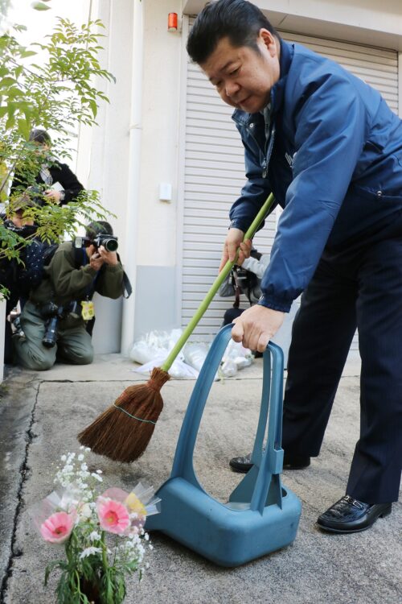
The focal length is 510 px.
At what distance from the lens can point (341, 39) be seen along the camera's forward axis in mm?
5262

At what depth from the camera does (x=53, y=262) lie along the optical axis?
13.7 ft

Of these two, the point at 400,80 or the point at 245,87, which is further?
the point at 400,80

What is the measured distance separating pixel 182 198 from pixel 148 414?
10.7 ft

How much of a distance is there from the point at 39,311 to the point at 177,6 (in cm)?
308

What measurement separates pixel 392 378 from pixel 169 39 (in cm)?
422

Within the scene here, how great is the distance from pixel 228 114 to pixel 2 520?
4293 mm

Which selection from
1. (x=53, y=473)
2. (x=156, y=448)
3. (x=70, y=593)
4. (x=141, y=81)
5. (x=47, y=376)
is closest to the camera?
(x=70, y=593)

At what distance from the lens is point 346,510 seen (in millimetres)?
1716

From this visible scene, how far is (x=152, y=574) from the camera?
1.42 m

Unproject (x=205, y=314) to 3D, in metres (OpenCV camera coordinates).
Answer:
(0.04, 0.12, 4.93)

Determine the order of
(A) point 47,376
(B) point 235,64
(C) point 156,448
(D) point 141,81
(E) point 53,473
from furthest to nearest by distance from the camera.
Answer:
1. (D) point 141,81
2. (A) point 47,376
3. (C) point 156,448
4. (E) point 53,473
5. (B) point 235,64

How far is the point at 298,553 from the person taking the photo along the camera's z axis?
1.57 metres

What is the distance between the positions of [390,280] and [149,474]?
1.18 m

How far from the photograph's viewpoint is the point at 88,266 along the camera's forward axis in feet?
13.4

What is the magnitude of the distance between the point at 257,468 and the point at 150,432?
496mm

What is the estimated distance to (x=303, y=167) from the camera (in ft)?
4.86

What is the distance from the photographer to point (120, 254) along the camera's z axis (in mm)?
4766

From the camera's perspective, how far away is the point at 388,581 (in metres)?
1.45

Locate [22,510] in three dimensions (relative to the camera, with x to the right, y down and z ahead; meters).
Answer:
(-0.59, 0.68, 1.69)

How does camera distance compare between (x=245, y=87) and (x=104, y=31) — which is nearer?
(x=245, y=87)

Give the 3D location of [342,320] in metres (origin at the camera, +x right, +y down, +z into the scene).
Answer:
(0.55, 0.07, 2.02)

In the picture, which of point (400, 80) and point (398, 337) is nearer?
point (398, 337)
